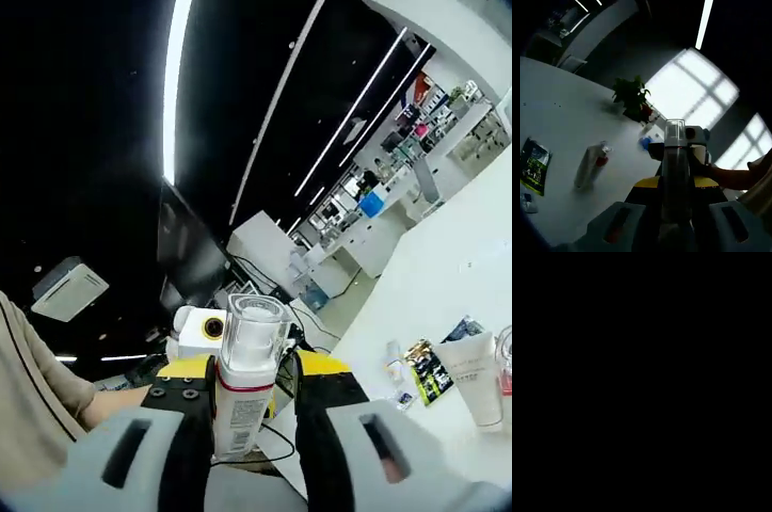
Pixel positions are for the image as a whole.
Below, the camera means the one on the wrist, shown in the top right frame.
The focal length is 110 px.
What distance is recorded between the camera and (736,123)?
1.901 m

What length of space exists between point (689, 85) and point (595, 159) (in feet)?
7.923

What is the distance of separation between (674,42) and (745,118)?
8.449 ft

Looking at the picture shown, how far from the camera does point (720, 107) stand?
6.672 ft

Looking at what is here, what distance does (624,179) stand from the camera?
1.390 feet

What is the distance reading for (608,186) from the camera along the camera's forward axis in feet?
1.122

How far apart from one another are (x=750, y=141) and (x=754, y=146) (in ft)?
0.726

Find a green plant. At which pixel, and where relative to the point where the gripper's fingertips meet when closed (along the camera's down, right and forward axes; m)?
(631, 97), offset (-0.298, -0.156, 0.817)

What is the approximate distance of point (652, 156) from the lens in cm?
18.4

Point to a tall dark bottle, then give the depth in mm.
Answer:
(675,173), 98 mm

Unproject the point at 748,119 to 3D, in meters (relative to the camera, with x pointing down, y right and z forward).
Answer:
(-0.198, 2.377, 1.790)

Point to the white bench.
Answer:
(561, 120)

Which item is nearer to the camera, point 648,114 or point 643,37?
point 648,114

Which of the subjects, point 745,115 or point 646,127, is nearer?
point 646,127

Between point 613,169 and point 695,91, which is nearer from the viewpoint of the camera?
point 613,169

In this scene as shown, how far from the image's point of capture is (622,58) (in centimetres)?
238.8

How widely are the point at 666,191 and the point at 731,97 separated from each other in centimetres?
275.1

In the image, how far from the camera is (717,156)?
6.769ft

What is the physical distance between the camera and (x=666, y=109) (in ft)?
7.691

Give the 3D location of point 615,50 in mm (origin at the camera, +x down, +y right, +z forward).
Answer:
(-1929, -915, 2383)

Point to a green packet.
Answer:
(533, 165)
